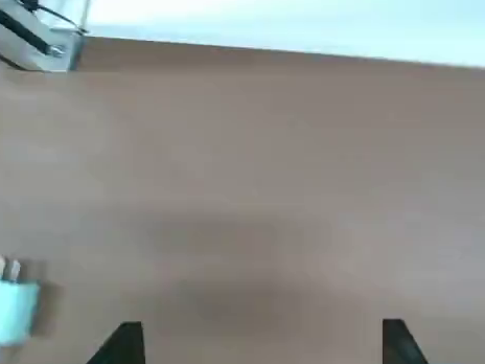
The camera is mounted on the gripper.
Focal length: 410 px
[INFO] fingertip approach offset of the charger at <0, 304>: 0.14 metres
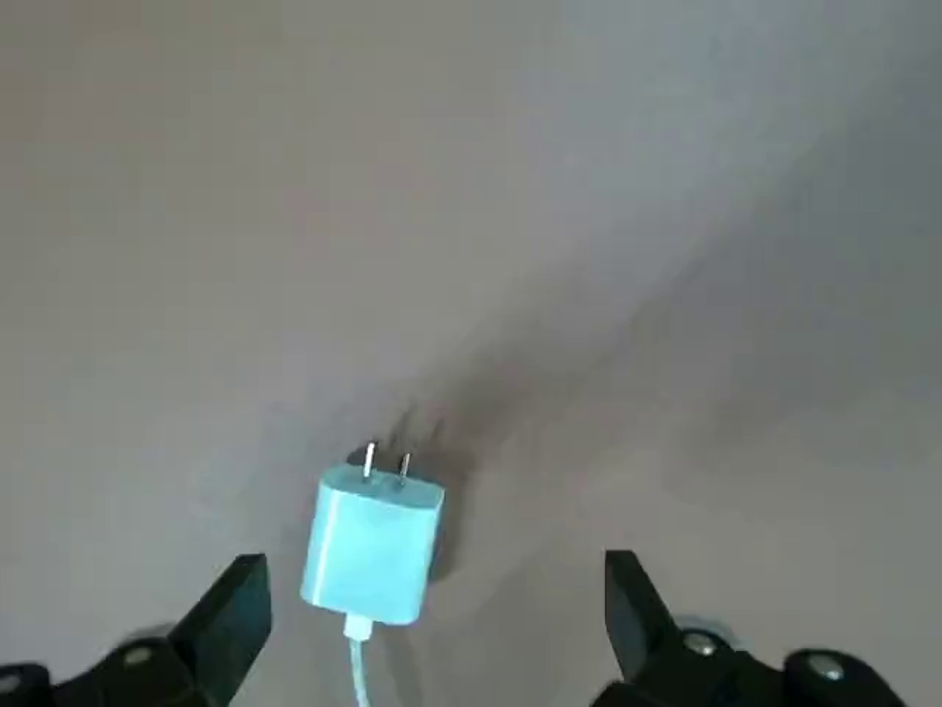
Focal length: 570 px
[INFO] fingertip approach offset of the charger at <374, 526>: 0.03 metres
